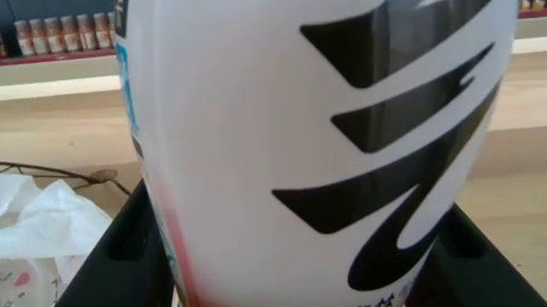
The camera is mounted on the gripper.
[INFO] distance the spot at pixel <156, 259> to the white bottle at pixel <313, 129>: 4.9 centimetres
[INFO] the white bottle at pixel <313, 129> depth estimate: 5.2 centimetres
[INFO] depth reading for the spot at pixel <245, 117>: 5.1 centimetres
